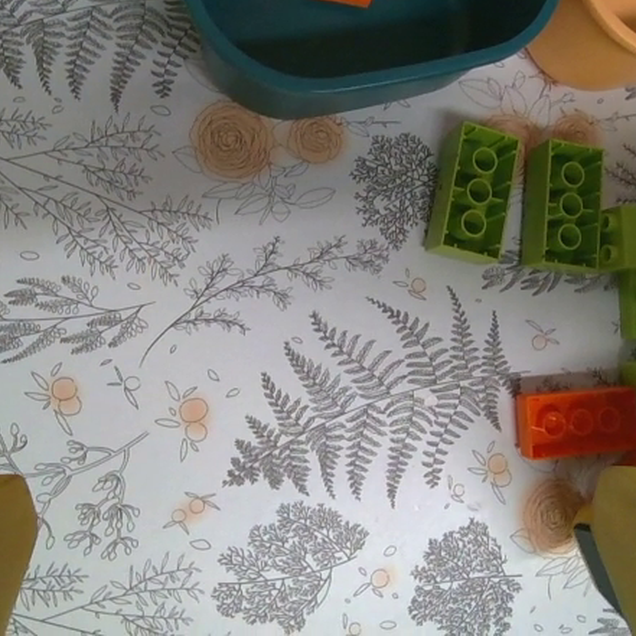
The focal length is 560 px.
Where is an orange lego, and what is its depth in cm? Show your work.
Pixel: (579, 421)
Endpoints: (575, 390), (580, 456)
Span in the image = √((580 - 575)² + (456 - 390)²) = 66 px
Real span ≈ 3.3 cm
Distance from the camera = focal length × real span / span in the image = 560 × 3.3 / 66 = 28.0 cm
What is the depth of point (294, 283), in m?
0.27
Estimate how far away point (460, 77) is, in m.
0.28
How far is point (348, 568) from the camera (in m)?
0.27
